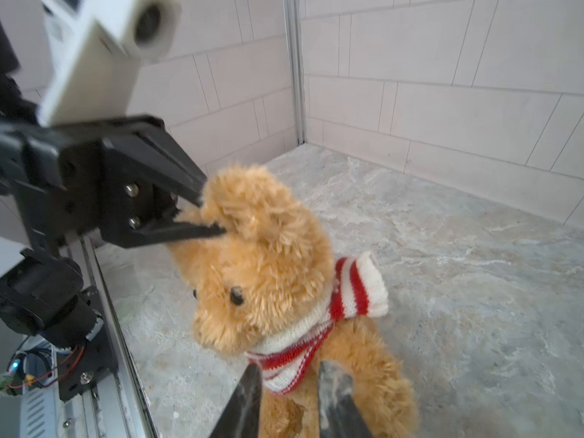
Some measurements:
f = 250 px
Seen in this image, does the dark eye near <235, 292> lie right or left of the gripper?
Answer: Left
Is advancing the gripper 24 mm enough to take its fingertips past the dark eye near <235, 292>?
Answer: No
fingertips short of the teddy bear near <289, 304> after moving the gripper 110 mm forward?
Answer: No
Is the gripper aligned with the teddy bear near <289, 304> to within 20 mm?
Answer: Yes
